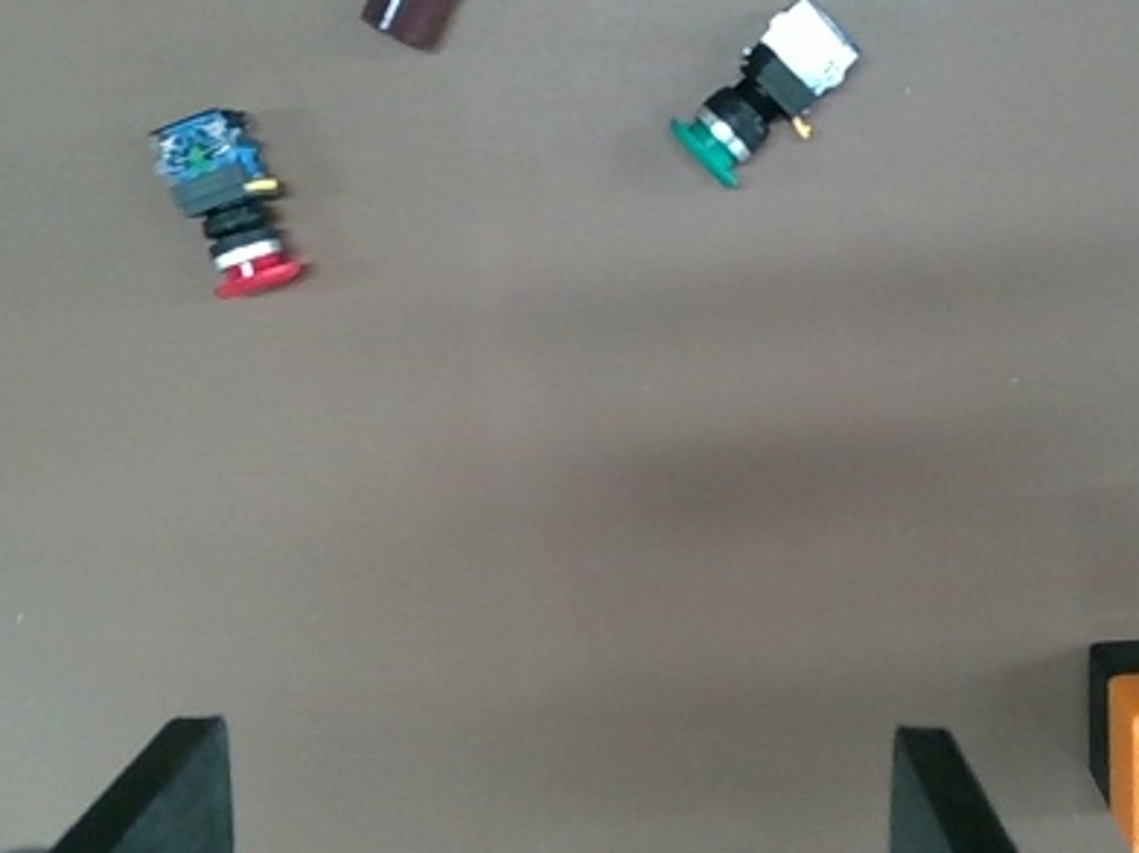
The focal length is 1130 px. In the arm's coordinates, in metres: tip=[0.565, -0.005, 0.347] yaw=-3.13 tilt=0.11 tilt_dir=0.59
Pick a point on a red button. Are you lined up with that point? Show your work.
Red button: at (231, 205)
Where the gripper would land: (688, 334)
Gap right in the image ≈ -0.198 m
Gap up in the image ≈ 0.059 m
Image right, in the arm's axes = (cos(yaw), sin(yaw)) = (cos(-3.13), sin(-3.13)) = (-1.000, -0.012)
Image up, in the arm's axes = (-sin(yaw), cos(yaw)) = (0.012, -1.000)
Move = gap right × image right + gap up × image up = -0.198 × (-1.000, -0.012) + 0.059 × (0.012, -1.000) = (0.199, -0.057) m
New position = tip + move = (0.565, -0.005) + (0.199, -0.057) = (0.764, -0.062) m
Distance to move = √(0.199² + (-0.057)²) = 0.207 m
Lined up (within 0.02 m)? 0.207 ≥ 0.02, so no
